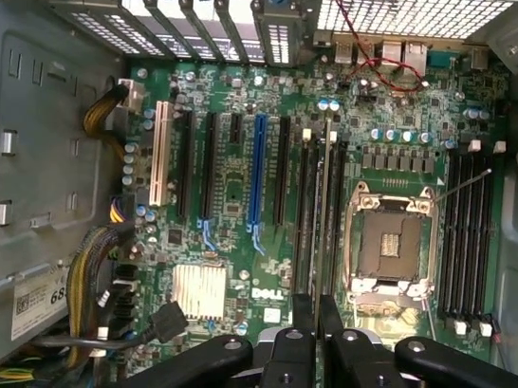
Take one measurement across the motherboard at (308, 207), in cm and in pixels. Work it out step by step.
True size ~ 31.3 cm
Edge pixels: (133, 215), (500, 200)
Apparent size = sqrt((500 - 133)**2 + (215 - 200)**2) = 367 px
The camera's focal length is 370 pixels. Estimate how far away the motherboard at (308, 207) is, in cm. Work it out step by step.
Distance = focal length * true size / apparent size = 370 * 31.3 / 367 = 31.6 cm
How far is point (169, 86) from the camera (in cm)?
32.1
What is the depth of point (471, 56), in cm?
29.4
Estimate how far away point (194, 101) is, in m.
0.321
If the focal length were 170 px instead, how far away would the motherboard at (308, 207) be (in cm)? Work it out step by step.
Distance = focal length * true size / apparent size = 170 * 31.3 / 367 = 14.5 cm
